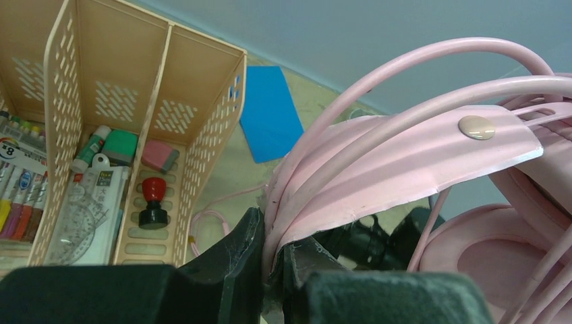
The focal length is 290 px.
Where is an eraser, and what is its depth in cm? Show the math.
Position in the image: (160, 156)
Opposite edges: (153, 168), (165, 144)
Size in pixels = sqrt((165 - 153)**2 + (168 - 144)**2) = 27 px
Actual size ~ 4.5 cm
Distance = focal length * actual size / size in pixels = 290 * 4.5 / 27 = 48.3 cm
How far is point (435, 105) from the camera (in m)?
0.081
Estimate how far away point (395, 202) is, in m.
0.088
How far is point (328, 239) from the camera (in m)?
0.380
